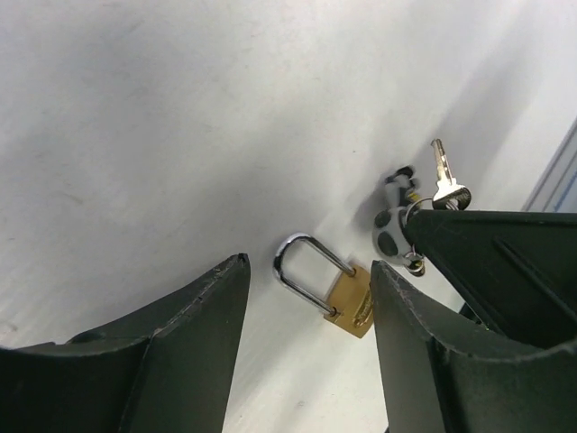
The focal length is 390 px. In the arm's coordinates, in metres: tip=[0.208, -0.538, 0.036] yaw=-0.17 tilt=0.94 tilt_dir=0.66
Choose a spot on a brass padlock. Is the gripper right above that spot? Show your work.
Brass padlock: pixel (348, 303)
Spot straight below the gripper: (282, 255)
Error right in the picture ≈ 0.036 m
Error up in the picture ≈ -0.031 m
Picture right, in the arm's axes = (cos(yaw), sin(yaw)) = (cos(-0.17), sin(-0.17)) = (0.986, -0.169)
Picture up, in the arm's axes = (-sin(yaw), cos(yaw)) = (0.169, 0.986)
Move = error right × picture right + error up × picture up = 0.036 × (0.986, -0.169) + (-0.031) × (0.169, 0.986) = (0.030, -0.037) m
Target = tip + move = (0.208, -0.538) + (0.030, -0.037) = (0.238, -0.575) m
Distance to move = √(0.030² + (-0.037)²) = 0.048 m
Lined up (within 0.02 m)? 0.048 ≥ 0.02, so no
